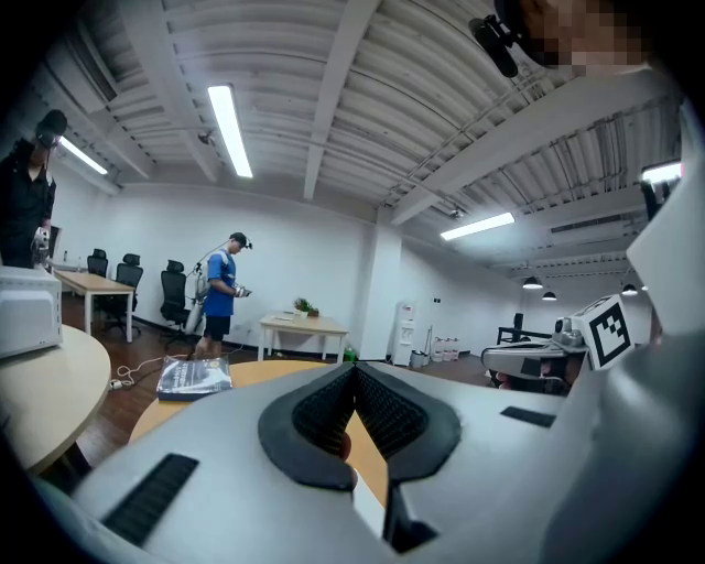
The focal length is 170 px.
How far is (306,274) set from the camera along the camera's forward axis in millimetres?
2716

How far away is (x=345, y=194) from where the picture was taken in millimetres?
2891

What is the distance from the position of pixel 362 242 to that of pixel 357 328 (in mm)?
1600

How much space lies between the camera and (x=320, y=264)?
2.790 meters

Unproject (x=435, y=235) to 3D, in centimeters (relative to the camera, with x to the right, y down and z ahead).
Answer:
(192.9, -108.8, 359.3)

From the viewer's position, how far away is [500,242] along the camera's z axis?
3.277 metres

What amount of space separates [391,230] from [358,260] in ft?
2.780

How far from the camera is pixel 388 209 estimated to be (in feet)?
9.922

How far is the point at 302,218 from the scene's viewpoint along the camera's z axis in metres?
2.701

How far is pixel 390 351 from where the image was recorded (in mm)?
3093

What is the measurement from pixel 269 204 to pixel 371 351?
3131 millimetres

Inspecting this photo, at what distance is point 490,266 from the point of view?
165.12 inches

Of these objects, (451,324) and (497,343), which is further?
(451,324)

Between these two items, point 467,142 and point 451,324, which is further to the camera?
point 451,324

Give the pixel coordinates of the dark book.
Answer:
(194, 377)

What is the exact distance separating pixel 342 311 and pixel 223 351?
204.4 centimetres

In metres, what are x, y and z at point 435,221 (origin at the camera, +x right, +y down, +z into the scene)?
(1.773, -1.286, 3.259)
